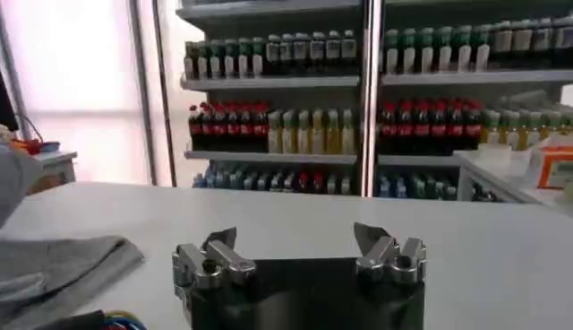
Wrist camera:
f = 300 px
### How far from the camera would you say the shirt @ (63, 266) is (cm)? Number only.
42.0

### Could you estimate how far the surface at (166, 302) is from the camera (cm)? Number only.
34.8

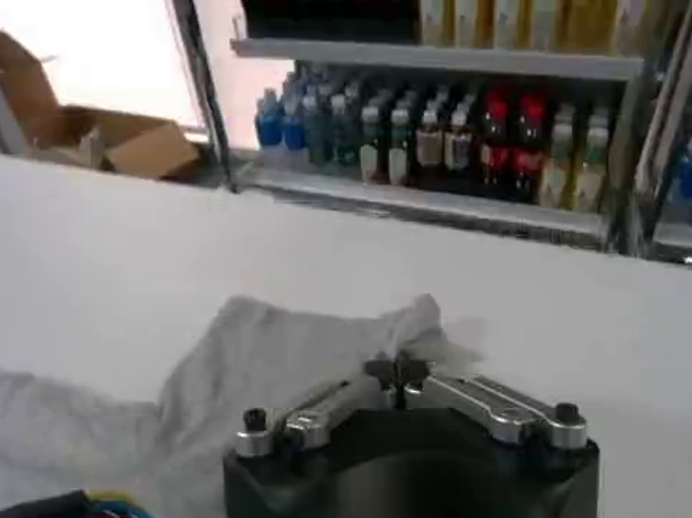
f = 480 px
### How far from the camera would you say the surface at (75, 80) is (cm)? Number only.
233.5

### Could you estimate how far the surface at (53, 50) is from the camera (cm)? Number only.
228.3

